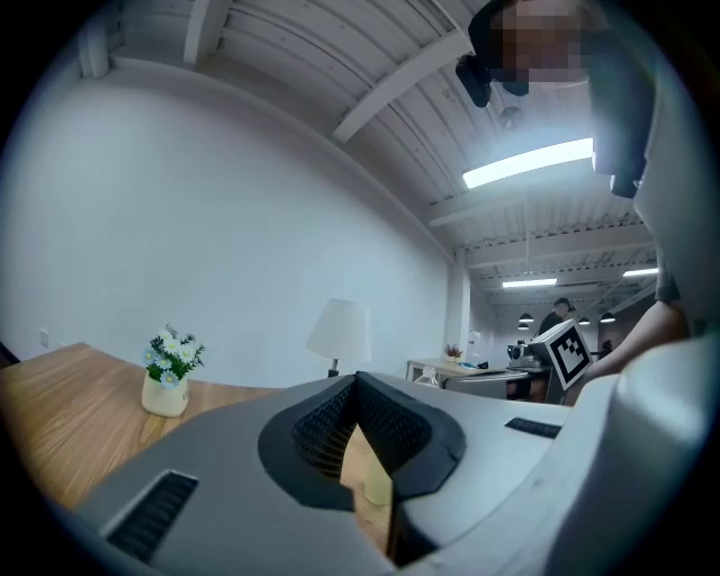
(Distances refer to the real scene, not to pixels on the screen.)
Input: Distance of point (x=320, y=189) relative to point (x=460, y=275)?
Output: Approx. 8.9 feet
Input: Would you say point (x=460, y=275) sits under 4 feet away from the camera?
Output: No
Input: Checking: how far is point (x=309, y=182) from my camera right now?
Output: Approx. 4.1 feet
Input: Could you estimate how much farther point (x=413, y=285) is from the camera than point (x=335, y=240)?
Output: Approx. 2.2 feet
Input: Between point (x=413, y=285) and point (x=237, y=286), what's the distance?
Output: Approx. 5.9 feet
